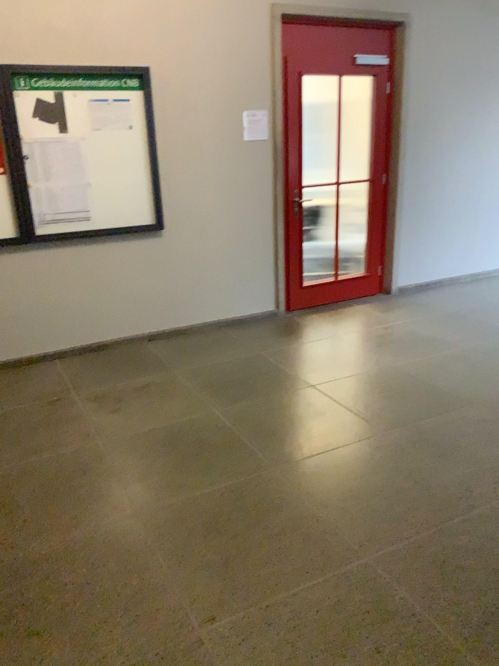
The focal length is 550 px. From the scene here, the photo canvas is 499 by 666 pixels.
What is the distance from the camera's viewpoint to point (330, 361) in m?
3.88

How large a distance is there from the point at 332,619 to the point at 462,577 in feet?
1.66

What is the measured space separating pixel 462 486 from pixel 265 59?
342 cm

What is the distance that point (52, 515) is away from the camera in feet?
7.72

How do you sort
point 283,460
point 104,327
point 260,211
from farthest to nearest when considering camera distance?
point 260,211 → point 104,327 → point 283,460

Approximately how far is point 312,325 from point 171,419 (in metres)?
1.87

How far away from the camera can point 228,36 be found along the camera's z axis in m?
4.10

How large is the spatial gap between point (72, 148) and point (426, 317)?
3.13 m

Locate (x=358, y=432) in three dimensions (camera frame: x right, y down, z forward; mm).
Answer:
(589, 567, 2949)

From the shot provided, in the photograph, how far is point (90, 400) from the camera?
339cm

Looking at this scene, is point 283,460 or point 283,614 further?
point 283,460

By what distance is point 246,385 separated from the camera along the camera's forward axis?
11.7 ft

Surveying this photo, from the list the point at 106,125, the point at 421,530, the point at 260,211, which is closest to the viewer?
the point at 421,530

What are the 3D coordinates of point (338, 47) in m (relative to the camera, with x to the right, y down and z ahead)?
(0.74, -2.30, 4.57)

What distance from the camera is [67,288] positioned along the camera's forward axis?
13.3 feet

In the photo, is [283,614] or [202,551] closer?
[283,614]

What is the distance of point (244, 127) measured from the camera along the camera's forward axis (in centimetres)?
434

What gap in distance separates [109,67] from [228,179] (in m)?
1.18

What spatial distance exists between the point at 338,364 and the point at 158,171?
76.1 inches

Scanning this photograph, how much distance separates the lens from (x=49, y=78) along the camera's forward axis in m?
3.61

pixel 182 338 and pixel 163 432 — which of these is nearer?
pixel 163 432

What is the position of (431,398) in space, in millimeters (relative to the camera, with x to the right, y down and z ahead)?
(1093, 431, 3295)

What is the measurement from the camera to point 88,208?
3961 mm
